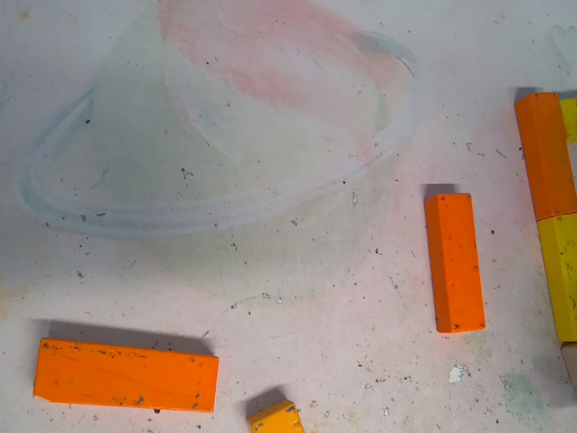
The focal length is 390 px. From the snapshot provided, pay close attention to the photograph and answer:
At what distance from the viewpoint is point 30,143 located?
0.692 ft

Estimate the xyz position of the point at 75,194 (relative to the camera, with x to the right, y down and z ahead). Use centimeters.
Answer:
(-11.6, -1.0, 21.2)

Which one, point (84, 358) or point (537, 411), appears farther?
point (537, 411)

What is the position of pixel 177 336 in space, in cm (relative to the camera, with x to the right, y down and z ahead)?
(-6.4, 6.4, 21.2)

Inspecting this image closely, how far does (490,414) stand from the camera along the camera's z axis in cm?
27.0

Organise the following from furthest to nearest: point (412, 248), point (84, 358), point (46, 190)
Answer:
point (412, 248)
point (46, 190)
point (84, 358)

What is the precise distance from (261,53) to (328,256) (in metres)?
0.128

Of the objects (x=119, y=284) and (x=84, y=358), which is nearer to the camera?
(x=84, y=358)

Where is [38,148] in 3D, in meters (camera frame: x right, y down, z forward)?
(-0.134, -0.033, 0.212)

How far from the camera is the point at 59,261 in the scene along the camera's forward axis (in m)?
0.202

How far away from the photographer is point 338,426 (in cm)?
23.0

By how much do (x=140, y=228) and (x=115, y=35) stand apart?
0.105m

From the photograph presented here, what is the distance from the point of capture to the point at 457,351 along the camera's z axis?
0.271 meters

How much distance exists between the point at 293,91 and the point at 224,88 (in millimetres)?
45

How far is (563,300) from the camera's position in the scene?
29.9cm

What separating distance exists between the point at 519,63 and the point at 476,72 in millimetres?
46

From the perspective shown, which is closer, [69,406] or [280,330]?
[69,406]

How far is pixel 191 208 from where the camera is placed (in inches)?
9.10

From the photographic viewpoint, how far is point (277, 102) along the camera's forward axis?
26.5 cm

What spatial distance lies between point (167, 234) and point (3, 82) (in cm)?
11.1

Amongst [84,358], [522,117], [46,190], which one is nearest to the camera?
[84,358]

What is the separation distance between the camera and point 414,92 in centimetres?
30.4

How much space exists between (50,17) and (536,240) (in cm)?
35.5
